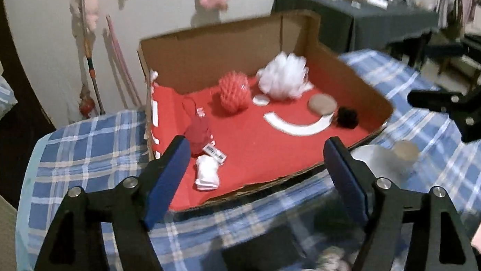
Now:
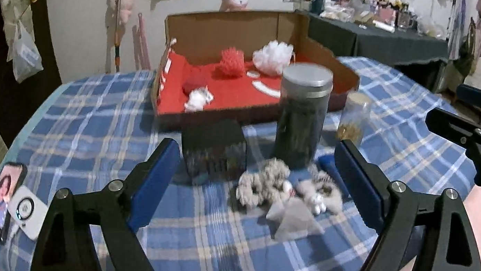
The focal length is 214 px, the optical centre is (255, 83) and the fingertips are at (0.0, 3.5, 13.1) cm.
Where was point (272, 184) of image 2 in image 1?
out of view
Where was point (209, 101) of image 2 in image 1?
[222, 161]
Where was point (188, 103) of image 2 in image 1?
[200, 178]
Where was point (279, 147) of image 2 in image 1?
[321, 217]
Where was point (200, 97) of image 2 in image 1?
[211, 162]
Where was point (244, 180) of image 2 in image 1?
out of view
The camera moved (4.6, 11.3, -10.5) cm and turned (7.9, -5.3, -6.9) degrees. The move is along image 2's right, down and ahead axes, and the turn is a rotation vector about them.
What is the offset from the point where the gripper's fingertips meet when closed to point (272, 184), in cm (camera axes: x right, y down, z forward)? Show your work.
Same point in image 1: out of view, so can't triangulate
Depth by eye ≈ 21.2 cm
Right of the camera ≈ 1.9 cm
Down from the camera ≈ 10.9 cm
From the fingertips = (right, down, depth) - fingertips = (1.9, 10.9, 21.2) - (0.0, 3.5, 13.1) = (1.9, 7.4, 8.1) cm
Between the fingers? no
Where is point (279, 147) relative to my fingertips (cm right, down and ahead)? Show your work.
Same point in image 1: (321, 217)
Lens distortion: too large to triangulate
Depth by eye ≈ 25.8 cm
Right of the camera ≈ 3.0 cm
Down from the camera ≈ 8.1 cm
From the fingertips = (right, down, depth) - fingertips = (3.0, 8.1, 25.8) - (0.0, 3.5, 13.1) = (3.0, 4.6, 12.7) cm
Between the fingers? no
